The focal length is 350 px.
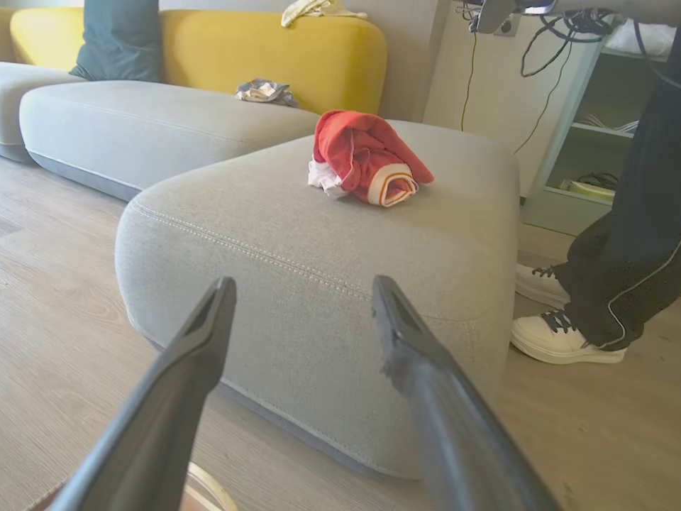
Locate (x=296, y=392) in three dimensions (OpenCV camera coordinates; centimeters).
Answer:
(-5.7, 17.2, 44.1)

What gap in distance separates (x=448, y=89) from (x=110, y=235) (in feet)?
4.743

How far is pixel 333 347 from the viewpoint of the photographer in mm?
388

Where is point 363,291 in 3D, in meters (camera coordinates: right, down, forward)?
(0.024, 0.038, 0.376)

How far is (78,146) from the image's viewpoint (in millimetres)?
1064

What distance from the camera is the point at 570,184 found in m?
1.484

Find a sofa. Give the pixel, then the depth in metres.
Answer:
(274, 57), 1.247 metres

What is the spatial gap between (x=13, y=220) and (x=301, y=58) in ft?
3.530

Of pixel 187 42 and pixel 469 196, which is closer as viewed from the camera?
pixel 469 196

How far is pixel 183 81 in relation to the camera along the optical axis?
140.2cm

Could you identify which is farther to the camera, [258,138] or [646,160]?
[258,138]

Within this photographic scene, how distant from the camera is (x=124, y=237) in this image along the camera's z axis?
484 mm

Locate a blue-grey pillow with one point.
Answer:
[121,39]

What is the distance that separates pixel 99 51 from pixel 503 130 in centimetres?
175.8

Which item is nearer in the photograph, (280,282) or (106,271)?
(280,282)

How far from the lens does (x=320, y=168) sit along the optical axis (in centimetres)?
49.4

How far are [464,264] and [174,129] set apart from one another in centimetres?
83.6

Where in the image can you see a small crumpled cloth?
[265, 91]

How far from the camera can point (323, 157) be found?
484 mm

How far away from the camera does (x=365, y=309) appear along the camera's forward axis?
0.371m

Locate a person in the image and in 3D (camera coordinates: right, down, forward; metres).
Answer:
(665, 184), at (0.551, -0.121, 0.605)
